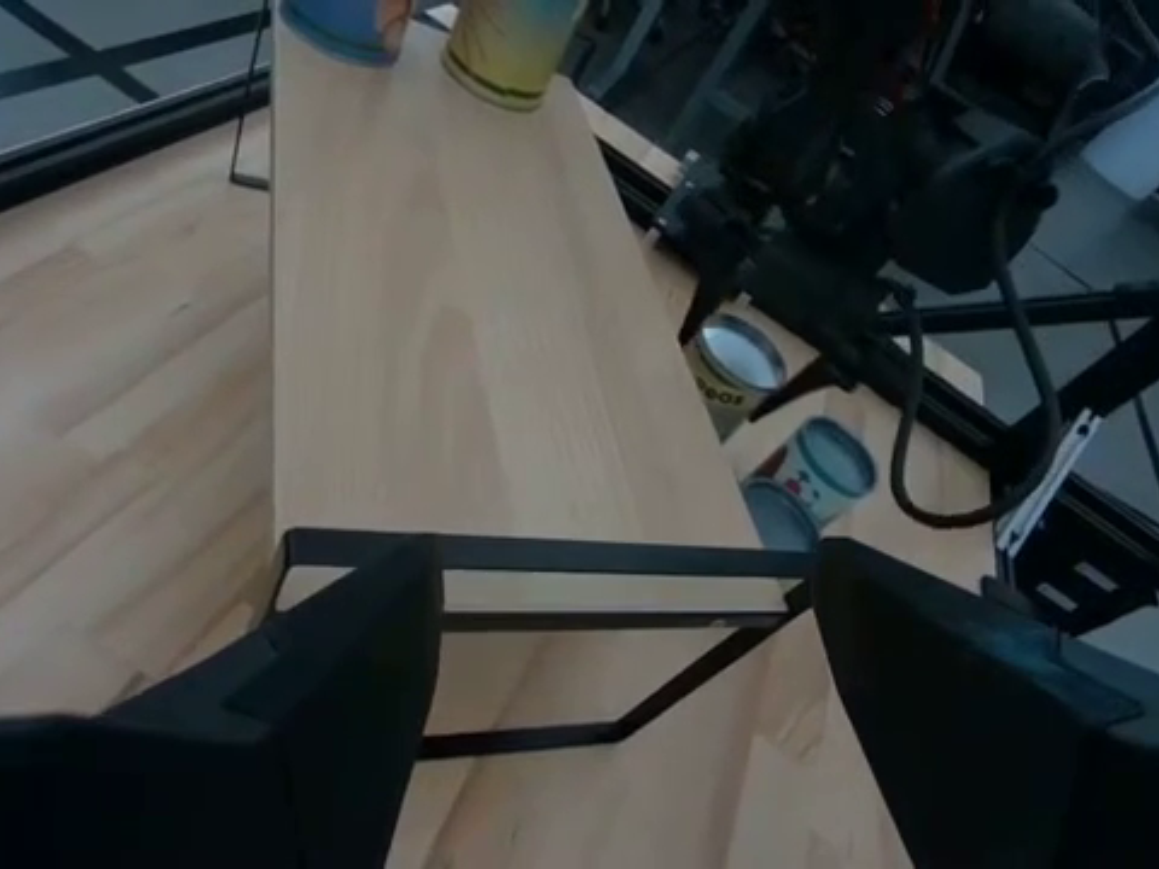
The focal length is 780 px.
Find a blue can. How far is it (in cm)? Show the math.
Position in the image: (375, 39)
Edges: (295, 32), (404, 32)
Apparent size = 404 - 295 = 109 px
Real size ~ 5.6 cm
Distance = focal length * real size / apparent size = 780 * 5.6 / 109 = 40.1 cm
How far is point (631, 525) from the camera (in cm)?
30.3
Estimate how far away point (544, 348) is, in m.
0.345
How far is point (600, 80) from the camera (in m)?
2.936
